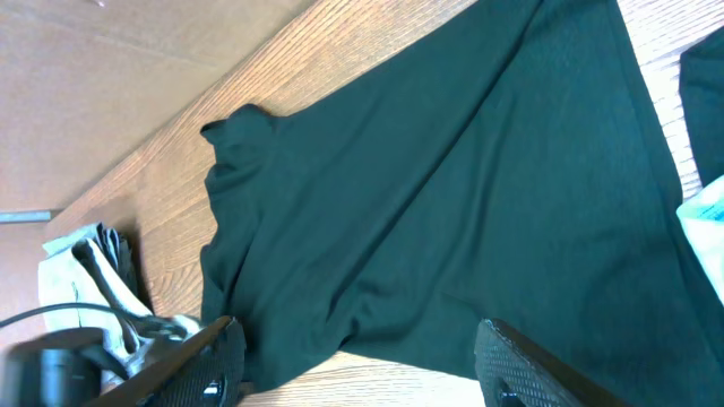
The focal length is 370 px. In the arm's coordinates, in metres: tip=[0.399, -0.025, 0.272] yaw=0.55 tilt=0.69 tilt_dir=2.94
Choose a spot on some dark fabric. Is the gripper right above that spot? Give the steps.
Dark fabric: at (458, 198)
Where the gripper would land: (516, 247)
Error right in the image ≈ -0.054 m
Error up in the image ≈ 0.046 m
Image right, in the arm's axes = (cos(yaw), sin(yaw)) = (cos(0.55), sin(0.55)) = (0.853, 0.523)
Image up, in the arm's axes = (-sin(yaw), cos(yaw)) = (-0.523, 0.853)
Move = error right * image right + error up * image up = -0.054 * (0.853, 0.523) + 0.046 * (-0.523, 0.853) = (-0.070, 0.011) m
Goal = tip + move = (0.399, -0.025) + (-0.070, 0.011) = (0.329, -0.014) m
Length of the move = sqrt((-0.070)^2 + 0.011^2) = 0.071 m
Lined up (within 0.02 m)? 0.071 >= 0.02, so no
